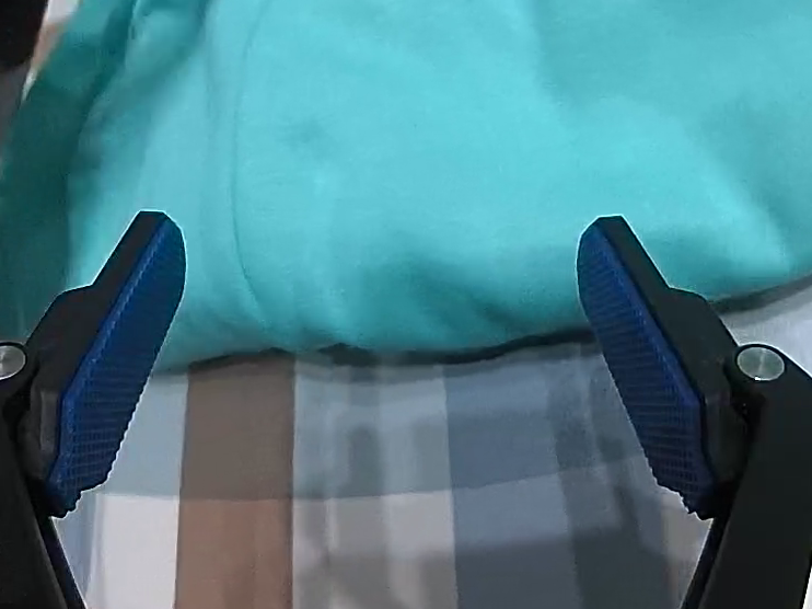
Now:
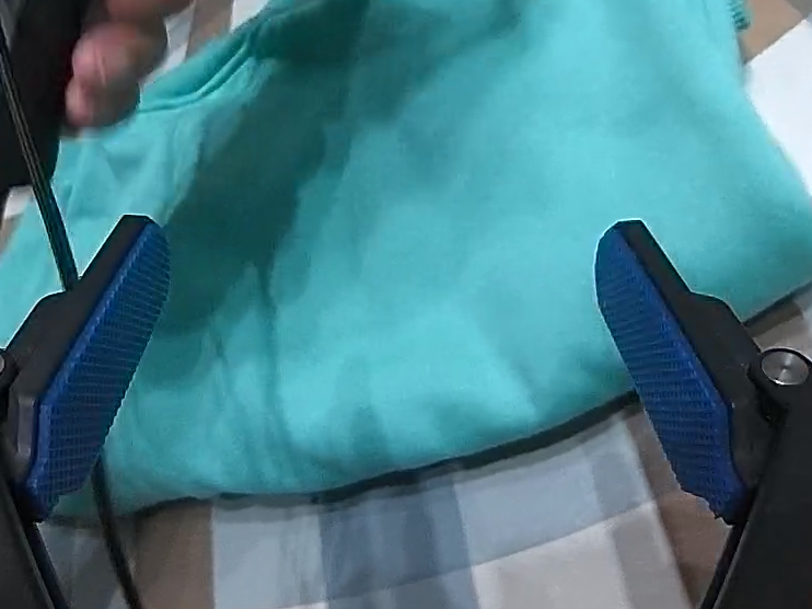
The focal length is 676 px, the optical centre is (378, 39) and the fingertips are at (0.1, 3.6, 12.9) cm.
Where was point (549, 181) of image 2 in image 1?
out of view
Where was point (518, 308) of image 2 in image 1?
[771, 133]
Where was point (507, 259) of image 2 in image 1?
[752, 76]
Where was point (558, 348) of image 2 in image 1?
out of view
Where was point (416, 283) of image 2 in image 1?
[623, 100]
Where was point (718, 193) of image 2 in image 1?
out of view
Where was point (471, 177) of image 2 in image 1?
out of view
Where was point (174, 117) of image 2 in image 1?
out of view
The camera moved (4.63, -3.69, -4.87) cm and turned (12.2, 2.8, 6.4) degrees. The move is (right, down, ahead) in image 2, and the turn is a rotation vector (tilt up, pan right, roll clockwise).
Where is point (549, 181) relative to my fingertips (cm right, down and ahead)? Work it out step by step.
In image 1: out of view, so can't triangulate
Estimated depth ≈ 19.1 cm
Right of the camera ≈ 5.0 cm
Down from the camera ≈ 4.2 cm
From the fingertips = (right, down, depth) − fingertips = (5.0, 4.2, 19.1) − (0.1, 3.6, 12.9) = (4.9, 0.6, 6.2) cm
Between the fingers? no
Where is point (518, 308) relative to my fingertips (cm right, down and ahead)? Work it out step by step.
In image 1: (771, 133)
Lens distortion: too large to triangulate
Estimated depth ≈ 17.8 cm
Right of the camera ≈ 3.9 cm
Down from the camera ≈ 7.6 cm
From the fingertips = (right, down, depth) − fingertips = (3.9, 7.6, 17.8) − (0.1, 3.6, 12.9) = (3.8, 4.0, 4.9) cm
Between the fingers? no
